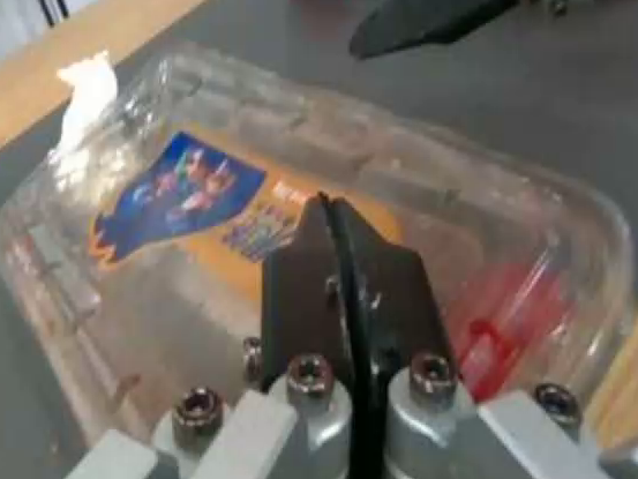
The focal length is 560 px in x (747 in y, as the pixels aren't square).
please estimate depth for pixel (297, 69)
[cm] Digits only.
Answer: 31.2
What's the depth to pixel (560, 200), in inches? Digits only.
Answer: 7.4
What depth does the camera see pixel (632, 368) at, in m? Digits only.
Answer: 0.138
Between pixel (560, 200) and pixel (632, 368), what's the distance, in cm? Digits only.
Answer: 5.8
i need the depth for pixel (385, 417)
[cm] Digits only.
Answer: 9.6
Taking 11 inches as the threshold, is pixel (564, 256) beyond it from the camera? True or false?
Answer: False
